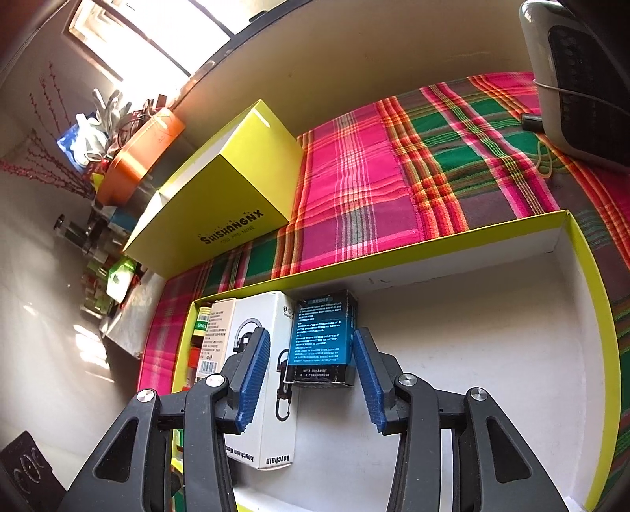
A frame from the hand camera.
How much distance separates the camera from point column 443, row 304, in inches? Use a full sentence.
Point column 443, row 304 is at a depth of 4.6 in.
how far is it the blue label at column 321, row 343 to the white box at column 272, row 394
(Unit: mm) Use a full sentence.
A straight line from the blue label at column 321, row 343 to the white box at column 272, row 394 would be 39 mm long.
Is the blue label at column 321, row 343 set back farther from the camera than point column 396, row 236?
nope
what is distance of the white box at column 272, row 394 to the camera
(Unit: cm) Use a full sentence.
The white box at column 272, row 394 has a depth from the camera of 11.9 cm.
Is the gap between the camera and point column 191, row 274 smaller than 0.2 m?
nope
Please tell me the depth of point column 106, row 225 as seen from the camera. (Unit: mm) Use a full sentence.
The distance between the lens and point column 106, row 225 is 661 mm.
